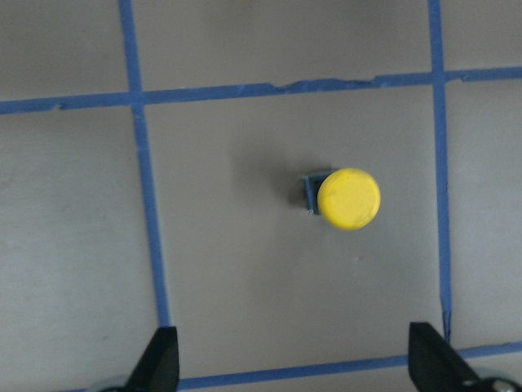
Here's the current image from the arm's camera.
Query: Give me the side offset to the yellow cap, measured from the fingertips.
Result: Laterally, the yellow cap lies away from the gripper tips by 41 millimeters right.
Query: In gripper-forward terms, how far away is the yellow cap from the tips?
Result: The forward offset of the yellow cap from the gripper's fingertips along the approach axis is 78 millimeters.
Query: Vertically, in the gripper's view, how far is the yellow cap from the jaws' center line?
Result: The vertical component of the yellow cap's offset from the gripper axis, in the wrist image, is 49 millimeters up.
